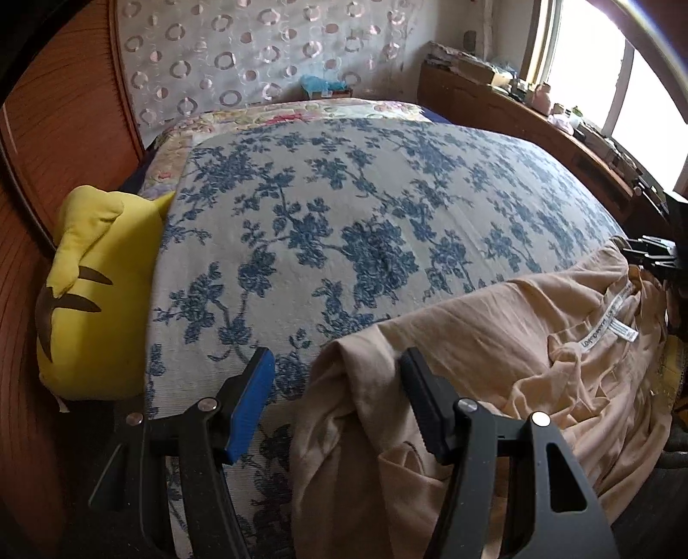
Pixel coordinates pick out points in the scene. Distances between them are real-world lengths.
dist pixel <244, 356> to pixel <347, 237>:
10 centimeters
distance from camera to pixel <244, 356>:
12 centimeters
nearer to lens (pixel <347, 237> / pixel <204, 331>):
Pixel <204, 331>
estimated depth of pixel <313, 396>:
10 centimeters
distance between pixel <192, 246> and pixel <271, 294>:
7 centimeters
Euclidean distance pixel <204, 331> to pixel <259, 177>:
14 centimeters
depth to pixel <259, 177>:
21 centimeters
